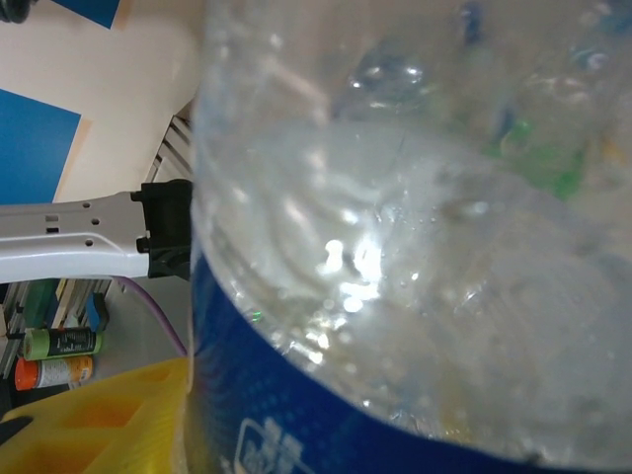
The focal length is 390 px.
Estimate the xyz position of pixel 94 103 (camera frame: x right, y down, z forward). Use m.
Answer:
(-0.312, -0.190, 0.545)

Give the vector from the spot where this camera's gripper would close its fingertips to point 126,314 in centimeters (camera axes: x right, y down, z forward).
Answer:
(-32.1, 9.9, 56.5)

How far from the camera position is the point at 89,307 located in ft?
2.396

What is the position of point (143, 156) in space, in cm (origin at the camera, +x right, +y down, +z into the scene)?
(-28.1, -13.3, 63.8)

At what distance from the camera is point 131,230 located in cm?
32.0

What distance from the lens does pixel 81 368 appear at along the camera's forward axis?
695 millimetres

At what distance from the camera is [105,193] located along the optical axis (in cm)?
62.9

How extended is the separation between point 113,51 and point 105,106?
0.076 meters

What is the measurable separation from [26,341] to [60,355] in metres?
0.059

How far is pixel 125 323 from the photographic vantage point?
65.9 centimetres

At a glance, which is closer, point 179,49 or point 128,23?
point 128,23

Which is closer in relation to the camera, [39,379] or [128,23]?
[128,23]

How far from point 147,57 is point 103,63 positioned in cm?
6.1

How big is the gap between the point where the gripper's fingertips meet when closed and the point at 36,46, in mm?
575

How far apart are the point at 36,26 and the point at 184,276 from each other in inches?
14.74

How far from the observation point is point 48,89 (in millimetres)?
503

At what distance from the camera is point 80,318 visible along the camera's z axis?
781mm

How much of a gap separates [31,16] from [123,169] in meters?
0.231

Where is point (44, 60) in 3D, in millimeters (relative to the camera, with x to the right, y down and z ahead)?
(-339, -222, 484)

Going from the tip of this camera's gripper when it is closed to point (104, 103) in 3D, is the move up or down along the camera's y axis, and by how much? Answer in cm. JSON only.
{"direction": "up", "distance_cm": 22.7}

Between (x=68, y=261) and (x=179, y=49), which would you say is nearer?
(x=68, y=261)

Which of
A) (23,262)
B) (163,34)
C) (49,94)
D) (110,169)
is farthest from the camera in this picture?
(110,169)

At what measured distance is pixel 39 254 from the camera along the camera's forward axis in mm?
291

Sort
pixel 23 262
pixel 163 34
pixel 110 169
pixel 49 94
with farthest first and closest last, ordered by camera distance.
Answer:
pixel 110 169, pixel 163 34, pixel 49 94, pixel 23 262

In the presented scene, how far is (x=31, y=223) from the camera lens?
295 millimetres

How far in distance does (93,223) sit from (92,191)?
1.153ft
